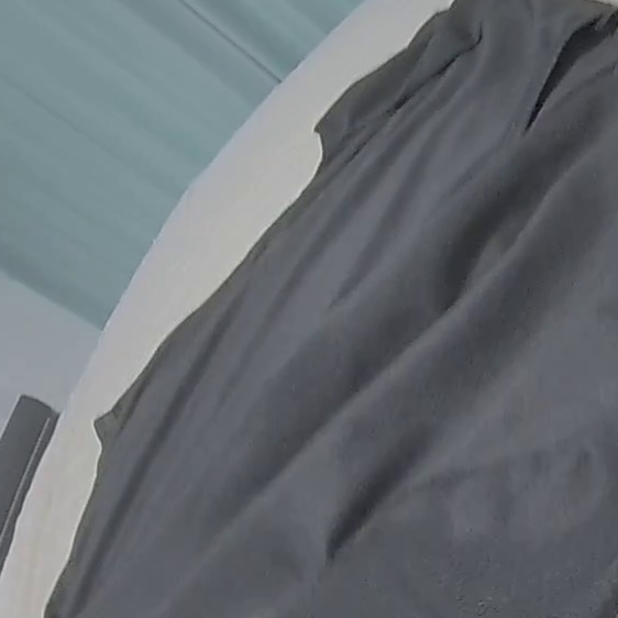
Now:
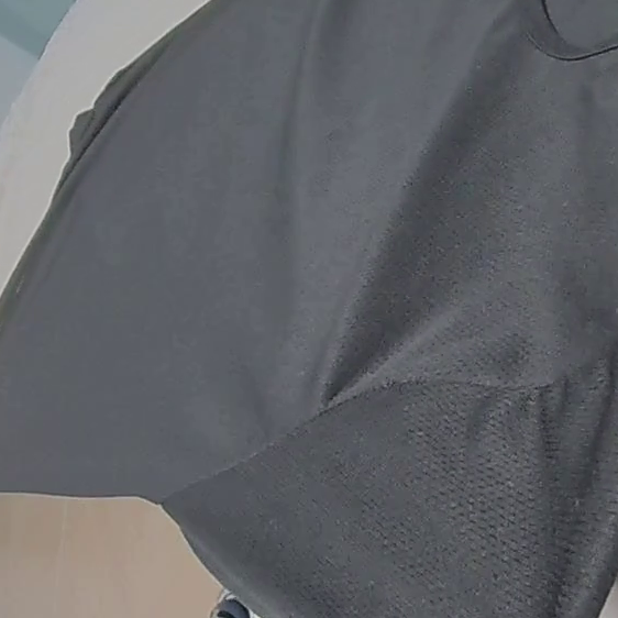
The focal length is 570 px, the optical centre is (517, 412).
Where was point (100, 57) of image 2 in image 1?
[132, 361]
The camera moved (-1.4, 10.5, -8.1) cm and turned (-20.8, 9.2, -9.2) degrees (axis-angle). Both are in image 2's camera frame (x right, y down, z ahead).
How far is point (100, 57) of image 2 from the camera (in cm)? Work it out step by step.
Match in image 1: (132, 361)
Lens distortion: too large to triangulate
Depth by eye ≈ 59.1 cm
